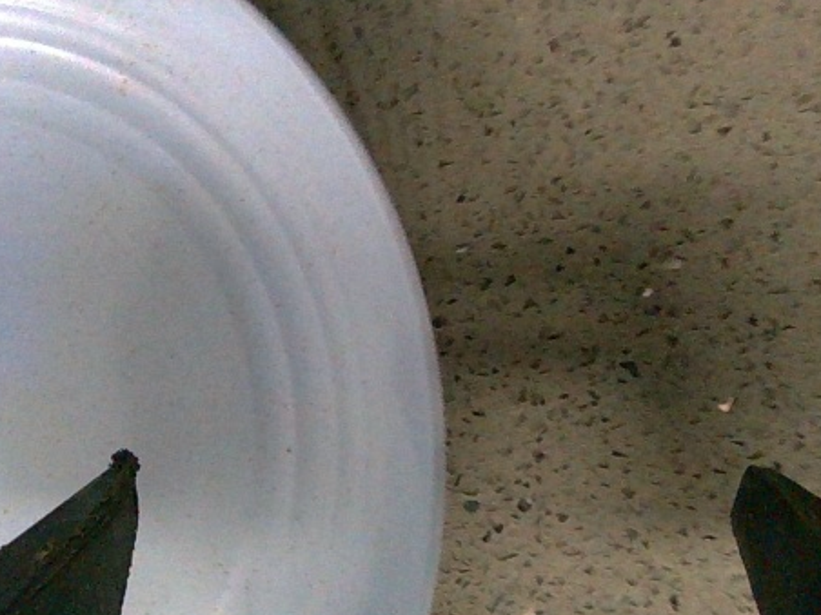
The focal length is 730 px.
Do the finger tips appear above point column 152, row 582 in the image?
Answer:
Yes.
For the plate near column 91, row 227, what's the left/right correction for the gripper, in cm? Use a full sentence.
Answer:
Laterally, the plate near column 91, row 227 lies away from the gripper tips by 6.3 centimeters to the left.
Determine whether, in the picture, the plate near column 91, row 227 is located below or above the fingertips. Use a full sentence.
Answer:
In the picture, the plate near column 91, row 227 is above the fingertips.
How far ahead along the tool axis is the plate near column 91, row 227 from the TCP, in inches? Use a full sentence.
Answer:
The gripper's remaining advance to be level with the plate near column 91, row 227 is 2.3 inches.
